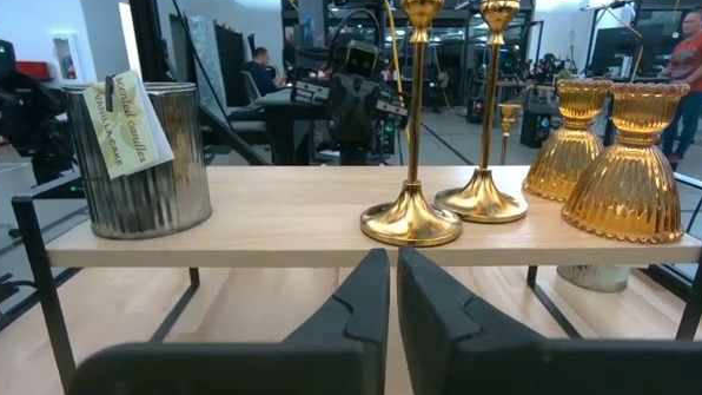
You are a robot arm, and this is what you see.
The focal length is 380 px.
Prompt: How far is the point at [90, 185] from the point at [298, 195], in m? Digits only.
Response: 0.142

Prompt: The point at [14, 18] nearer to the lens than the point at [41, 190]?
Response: No

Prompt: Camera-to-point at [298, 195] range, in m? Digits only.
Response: 0.316

